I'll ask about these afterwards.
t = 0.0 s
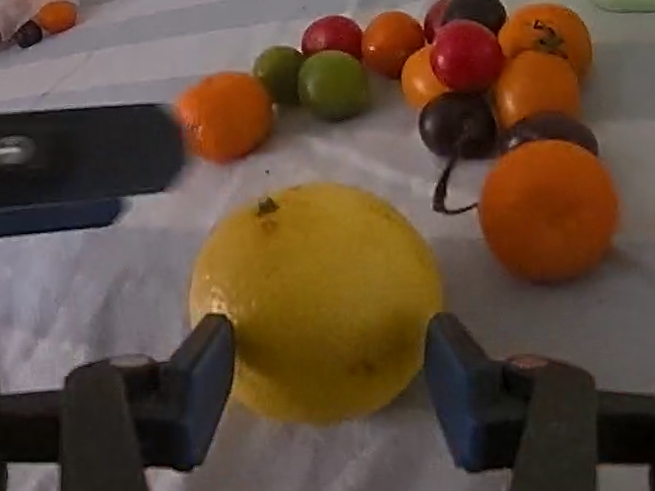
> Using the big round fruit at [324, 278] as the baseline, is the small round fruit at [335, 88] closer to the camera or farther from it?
Farther
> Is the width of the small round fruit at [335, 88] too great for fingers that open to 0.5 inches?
Yes
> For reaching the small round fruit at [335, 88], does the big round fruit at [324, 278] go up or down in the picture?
Up
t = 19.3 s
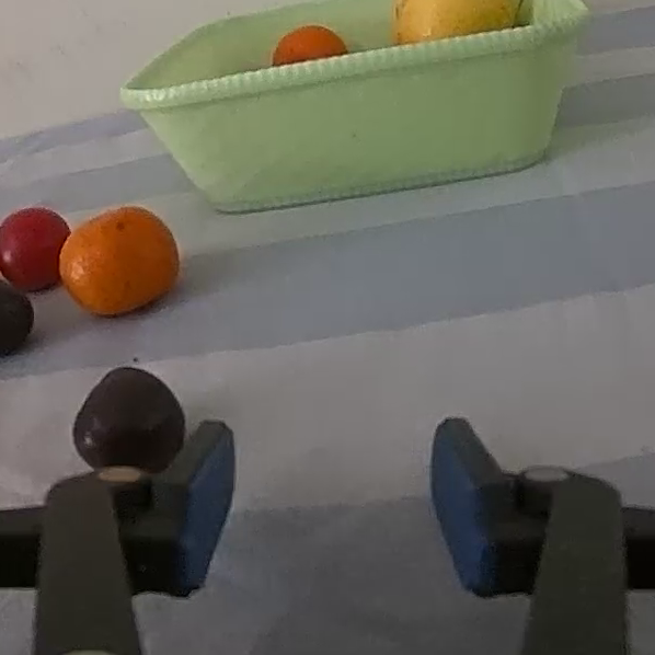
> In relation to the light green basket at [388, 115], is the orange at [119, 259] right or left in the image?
Left
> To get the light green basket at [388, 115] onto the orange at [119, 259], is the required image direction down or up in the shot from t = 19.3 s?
Down
